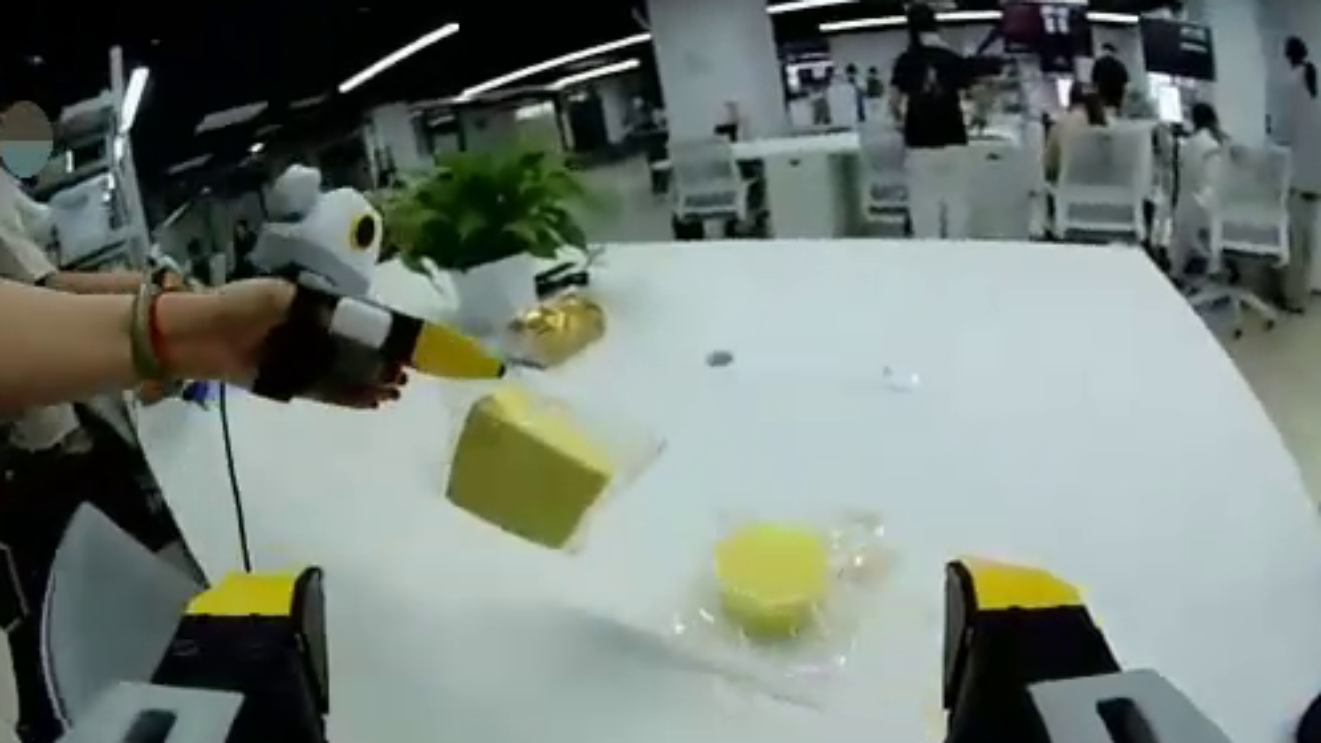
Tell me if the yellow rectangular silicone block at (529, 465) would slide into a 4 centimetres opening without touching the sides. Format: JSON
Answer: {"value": false}
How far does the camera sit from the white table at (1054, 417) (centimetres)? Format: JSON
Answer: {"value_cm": 43.0}
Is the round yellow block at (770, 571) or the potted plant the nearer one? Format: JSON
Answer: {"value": "round yellow block"}
